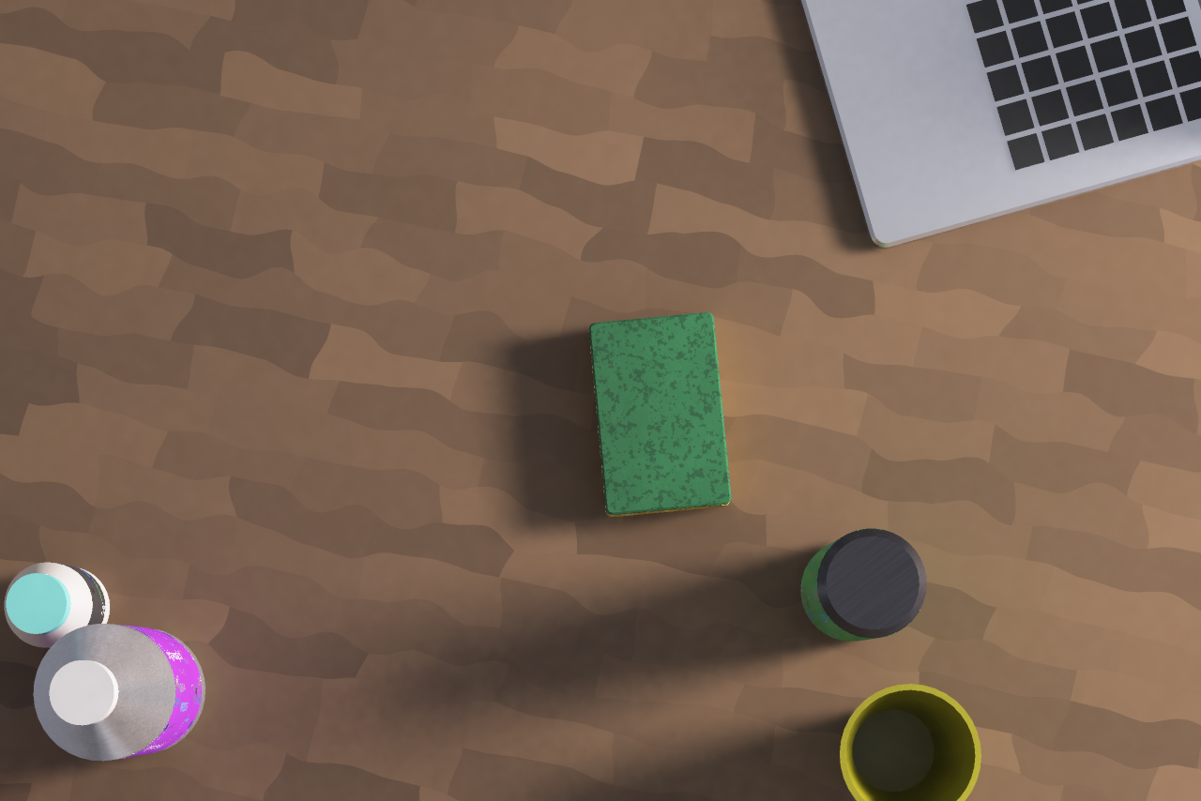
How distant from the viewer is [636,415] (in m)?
1.619

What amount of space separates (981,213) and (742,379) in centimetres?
15.3

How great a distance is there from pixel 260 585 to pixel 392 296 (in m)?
0.167

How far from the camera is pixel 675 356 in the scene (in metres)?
1.622

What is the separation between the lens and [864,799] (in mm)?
1537

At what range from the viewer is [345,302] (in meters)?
1.652

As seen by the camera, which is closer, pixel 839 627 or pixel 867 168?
pixel 839 627

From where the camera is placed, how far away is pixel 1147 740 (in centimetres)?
163.2

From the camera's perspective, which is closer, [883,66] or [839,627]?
[839,627]

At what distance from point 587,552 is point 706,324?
0.445 ft

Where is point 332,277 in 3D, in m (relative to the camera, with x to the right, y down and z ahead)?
(-0.142, -0.065, 1.654)

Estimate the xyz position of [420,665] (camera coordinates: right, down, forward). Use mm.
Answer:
(-94, 139, 1636)

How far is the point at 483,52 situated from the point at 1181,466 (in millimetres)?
429

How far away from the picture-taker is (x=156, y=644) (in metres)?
1.518

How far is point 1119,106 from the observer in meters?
1.650

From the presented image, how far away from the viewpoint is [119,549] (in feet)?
5.384
